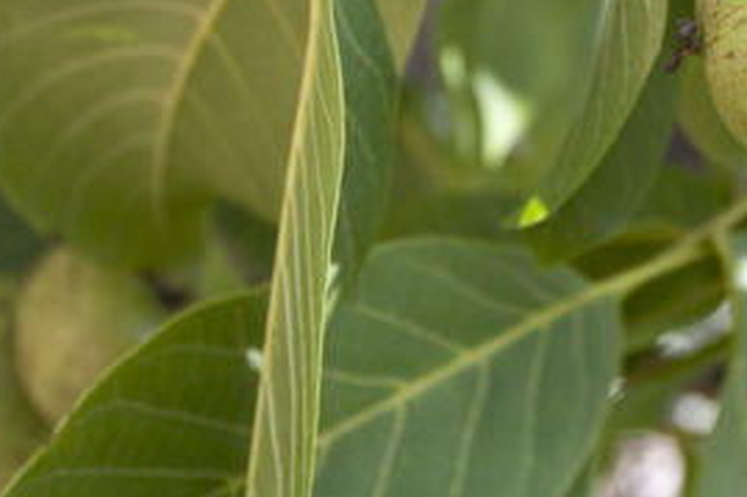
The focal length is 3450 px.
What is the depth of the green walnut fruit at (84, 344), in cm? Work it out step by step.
Edges: (141, 280), (26, 396)
True size: about 2.2 cm
Size in pixels = sqrt((141 - 26)^2 + (396 - 280)^2) = 163 px
Depth = focal length * true size / size in pixels = 3450 * 2.2 / 163 = 46.6 cm
